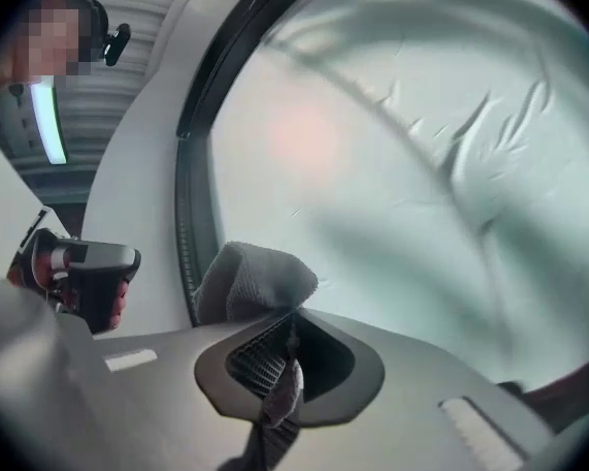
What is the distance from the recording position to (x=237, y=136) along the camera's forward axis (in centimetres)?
28.0

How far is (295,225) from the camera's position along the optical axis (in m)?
0.170

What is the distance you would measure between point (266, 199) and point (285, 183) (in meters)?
0.040

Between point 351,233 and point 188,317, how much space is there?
1.419ft

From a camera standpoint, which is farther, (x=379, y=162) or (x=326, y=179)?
(x=326, y=179)

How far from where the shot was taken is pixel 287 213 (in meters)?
0.178

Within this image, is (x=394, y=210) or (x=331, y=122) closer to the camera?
(x=394, y=210)

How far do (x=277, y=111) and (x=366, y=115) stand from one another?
0.140 meters

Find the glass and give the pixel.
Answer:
[434, 160]

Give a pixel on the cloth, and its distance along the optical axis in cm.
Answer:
[251,280], 9.3 cm

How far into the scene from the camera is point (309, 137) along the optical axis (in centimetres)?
15.0

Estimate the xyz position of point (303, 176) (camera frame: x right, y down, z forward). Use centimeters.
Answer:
(1.0, -6.3, 15.8)

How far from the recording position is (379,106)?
0.318 feet

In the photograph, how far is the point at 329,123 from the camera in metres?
0.132

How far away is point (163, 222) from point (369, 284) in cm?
52.9

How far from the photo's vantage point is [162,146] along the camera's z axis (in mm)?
453

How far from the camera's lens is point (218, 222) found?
14.12 inches

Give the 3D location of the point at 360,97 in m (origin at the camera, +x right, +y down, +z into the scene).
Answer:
(0.059, -0.125, 0.106)

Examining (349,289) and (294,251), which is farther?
(294,251)
